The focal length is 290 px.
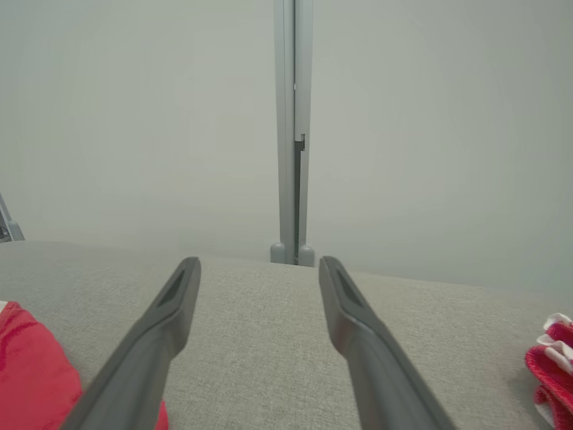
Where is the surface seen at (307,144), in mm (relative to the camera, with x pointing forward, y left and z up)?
(657, -42, 151)

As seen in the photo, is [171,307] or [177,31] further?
[177,31]

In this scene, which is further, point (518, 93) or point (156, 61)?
point (156, 61)

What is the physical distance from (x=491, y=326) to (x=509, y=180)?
16.12 inches

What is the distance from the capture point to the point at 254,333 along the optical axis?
0.274 metres

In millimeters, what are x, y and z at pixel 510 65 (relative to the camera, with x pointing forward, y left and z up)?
(540, -373, 250)

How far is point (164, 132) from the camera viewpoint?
709 millimetres

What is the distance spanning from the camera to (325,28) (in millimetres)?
577

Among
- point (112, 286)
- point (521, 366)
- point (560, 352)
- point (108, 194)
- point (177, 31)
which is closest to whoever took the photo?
point (560, 352)

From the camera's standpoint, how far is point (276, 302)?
0.324 metres

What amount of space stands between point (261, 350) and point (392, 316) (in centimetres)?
14.5

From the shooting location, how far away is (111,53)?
66.4 cm

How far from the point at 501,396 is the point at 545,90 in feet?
1.781

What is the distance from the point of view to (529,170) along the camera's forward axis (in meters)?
0.586

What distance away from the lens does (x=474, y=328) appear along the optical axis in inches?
11.69

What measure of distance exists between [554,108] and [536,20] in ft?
0.475

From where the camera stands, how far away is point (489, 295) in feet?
1.162

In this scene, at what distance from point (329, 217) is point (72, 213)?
0.799 meters

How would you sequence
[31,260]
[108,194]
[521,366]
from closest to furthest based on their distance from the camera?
[521,366]
[31,260]
[108,194]

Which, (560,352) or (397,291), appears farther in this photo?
(397,291)

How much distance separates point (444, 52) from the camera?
0.553 metres

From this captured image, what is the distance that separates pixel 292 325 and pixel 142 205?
26.59 inches

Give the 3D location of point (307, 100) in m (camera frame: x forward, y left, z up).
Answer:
(0.628, -0.038, 0.234)
